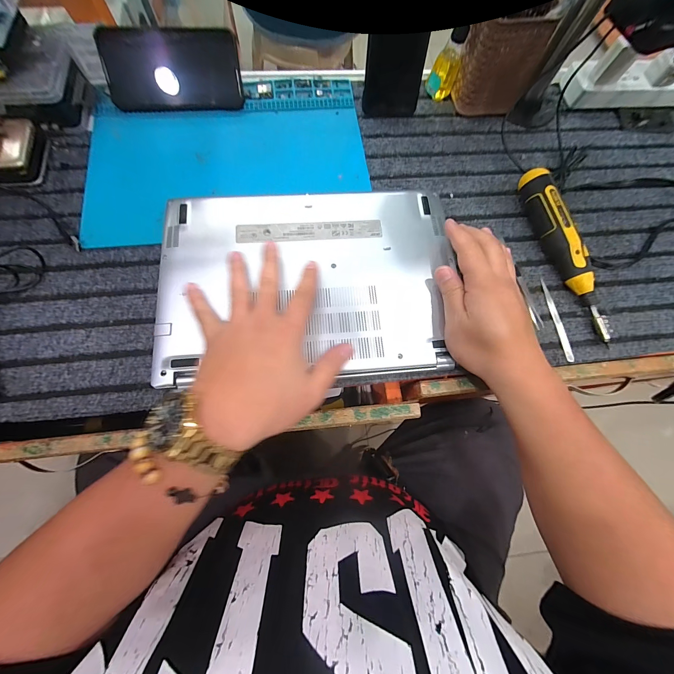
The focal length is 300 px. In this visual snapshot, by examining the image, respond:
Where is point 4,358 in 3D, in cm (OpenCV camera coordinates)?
(-34.1, 2.2, 30.5)

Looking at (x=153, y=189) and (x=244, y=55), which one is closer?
(x=153, y=189)

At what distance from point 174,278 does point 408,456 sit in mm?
440

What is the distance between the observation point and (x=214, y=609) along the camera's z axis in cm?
22.9

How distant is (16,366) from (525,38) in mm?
664

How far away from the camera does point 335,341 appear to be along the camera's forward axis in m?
0.301

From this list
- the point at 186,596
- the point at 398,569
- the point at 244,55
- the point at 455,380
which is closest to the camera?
the point at 186,596

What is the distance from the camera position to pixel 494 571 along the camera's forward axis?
0.431m

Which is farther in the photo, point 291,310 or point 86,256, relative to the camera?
point 86,256

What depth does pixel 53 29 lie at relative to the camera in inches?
13.42

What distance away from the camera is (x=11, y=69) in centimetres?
32.4

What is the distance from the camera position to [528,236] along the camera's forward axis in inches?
14.93

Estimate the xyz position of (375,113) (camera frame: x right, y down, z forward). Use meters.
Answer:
(0.054, -0.312, 0.414)

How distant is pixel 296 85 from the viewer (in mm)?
414

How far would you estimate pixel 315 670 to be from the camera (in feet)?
0.656

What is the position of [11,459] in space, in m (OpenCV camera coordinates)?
(-0.315, 0.118, 0.287)

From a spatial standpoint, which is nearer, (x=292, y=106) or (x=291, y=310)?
(x=291, y=310)

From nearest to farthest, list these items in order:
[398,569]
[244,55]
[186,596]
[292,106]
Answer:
[186,596] < [398,569] < [292,106] < [244,55]

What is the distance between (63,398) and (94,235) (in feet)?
0.599

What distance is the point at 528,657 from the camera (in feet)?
0.708

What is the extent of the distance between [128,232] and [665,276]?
65.4 cm

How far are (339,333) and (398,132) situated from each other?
311mm

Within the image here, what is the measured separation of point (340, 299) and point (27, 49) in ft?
1.440
